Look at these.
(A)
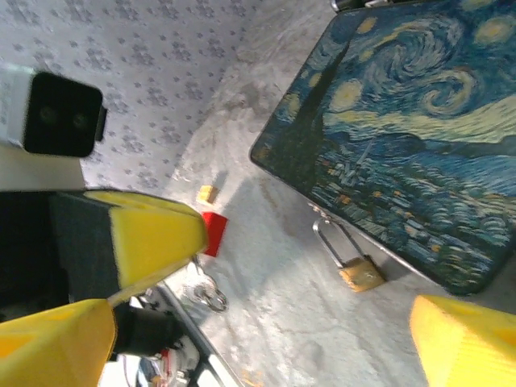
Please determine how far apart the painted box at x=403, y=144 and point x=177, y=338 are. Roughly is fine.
Approximately 0.38m.
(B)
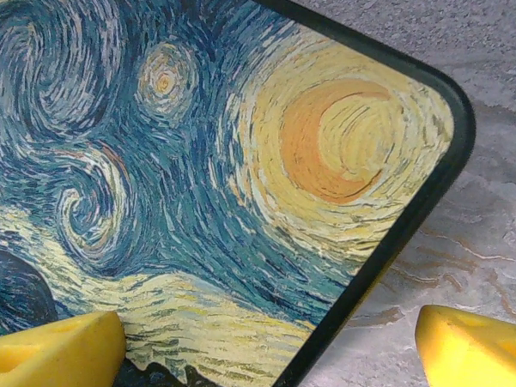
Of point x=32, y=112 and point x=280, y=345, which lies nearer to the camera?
Point x=280, y=345.
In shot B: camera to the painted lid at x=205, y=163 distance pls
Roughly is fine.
Approximately 0.09m.
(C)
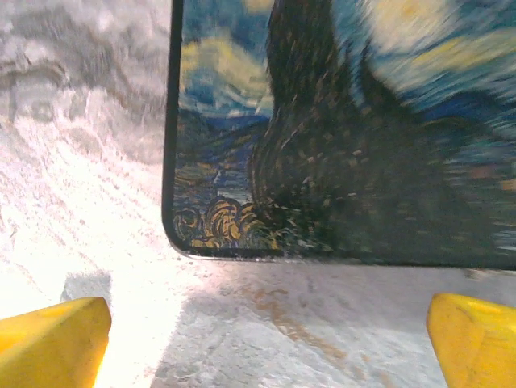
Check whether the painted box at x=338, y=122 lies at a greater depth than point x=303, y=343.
Nope.
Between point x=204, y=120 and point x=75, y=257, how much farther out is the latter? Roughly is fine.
Approximately 0.09m.
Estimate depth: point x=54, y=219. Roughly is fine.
Approximately 0.21m.
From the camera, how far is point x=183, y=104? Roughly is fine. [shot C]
Approximately 0.12m.
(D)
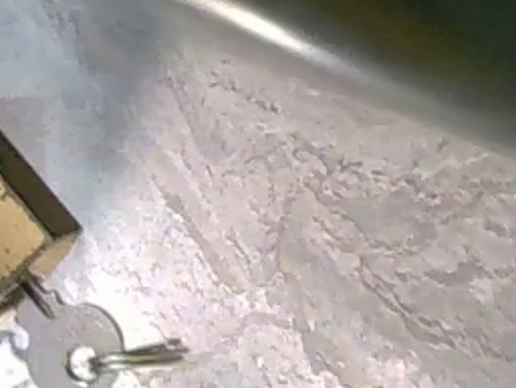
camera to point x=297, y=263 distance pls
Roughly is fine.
Approximately 0.18m.
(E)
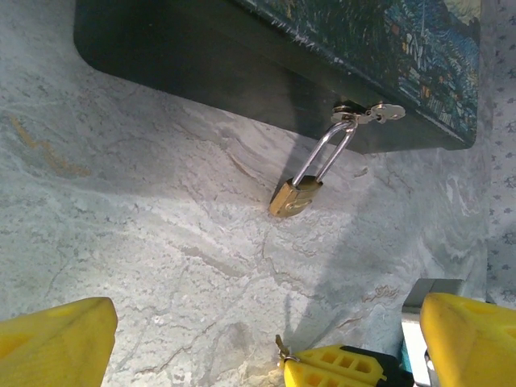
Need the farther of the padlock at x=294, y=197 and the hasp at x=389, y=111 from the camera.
The padlock.
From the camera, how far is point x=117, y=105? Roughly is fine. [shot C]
Approximately 0.21m.
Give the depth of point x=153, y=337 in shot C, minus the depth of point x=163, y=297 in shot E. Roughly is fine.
0.04m.
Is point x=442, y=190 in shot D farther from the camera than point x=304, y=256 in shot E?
Nope.
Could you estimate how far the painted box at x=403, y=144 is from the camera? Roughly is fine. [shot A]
Approximately 0.20m.
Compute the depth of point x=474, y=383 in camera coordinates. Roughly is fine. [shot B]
Approximately 0.07m.
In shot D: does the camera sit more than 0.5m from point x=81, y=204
Nope.
